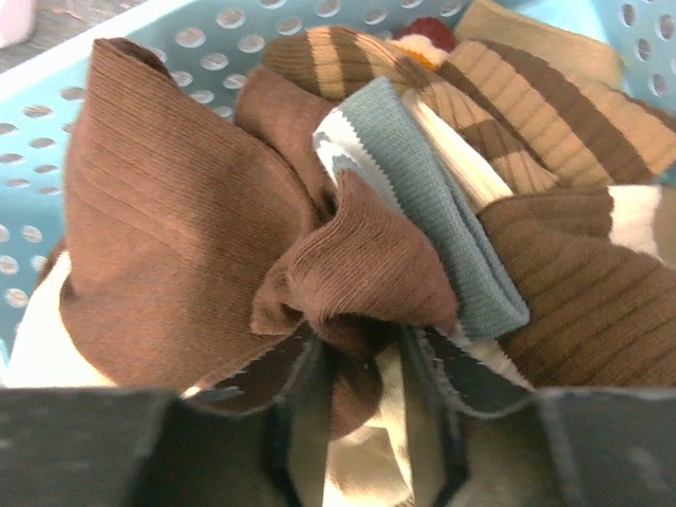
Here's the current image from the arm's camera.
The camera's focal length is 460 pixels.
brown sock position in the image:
(181, 211)
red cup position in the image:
Red cup not found
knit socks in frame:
Yes
